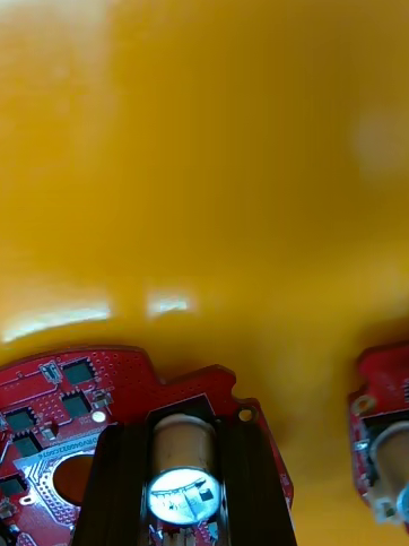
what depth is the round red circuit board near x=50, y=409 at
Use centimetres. around 10.2 cm
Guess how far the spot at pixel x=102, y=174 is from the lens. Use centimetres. around 8.0 cm
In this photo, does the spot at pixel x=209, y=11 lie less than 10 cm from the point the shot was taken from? yep
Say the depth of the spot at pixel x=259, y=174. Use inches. around 3.3 in
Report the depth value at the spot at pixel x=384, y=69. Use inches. around 2.9 in
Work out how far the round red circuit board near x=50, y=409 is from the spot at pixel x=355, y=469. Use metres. around 0.079 m
